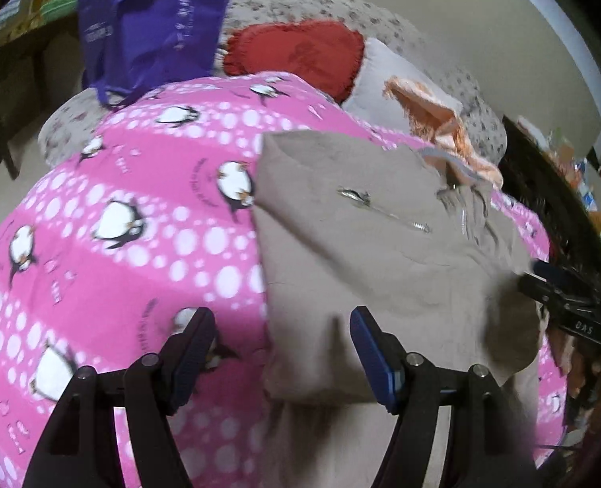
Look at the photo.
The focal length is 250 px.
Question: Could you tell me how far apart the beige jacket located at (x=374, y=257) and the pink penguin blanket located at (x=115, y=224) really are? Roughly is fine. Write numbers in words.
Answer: twenty-one centimetres

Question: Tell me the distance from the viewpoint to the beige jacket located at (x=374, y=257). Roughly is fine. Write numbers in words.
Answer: nineteen centimetres

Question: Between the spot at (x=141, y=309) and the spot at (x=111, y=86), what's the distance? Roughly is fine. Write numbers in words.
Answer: forty-five centimetres

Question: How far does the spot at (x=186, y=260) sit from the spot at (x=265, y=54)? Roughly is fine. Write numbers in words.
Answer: sixty-four centimetres

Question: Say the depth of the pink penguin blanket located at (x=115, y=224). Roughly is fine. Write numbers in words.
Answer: fifteen centimetres

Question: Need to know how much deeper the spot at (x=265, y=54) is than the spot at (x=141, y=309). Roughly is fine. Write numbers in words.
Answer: thirty-eight centimetres

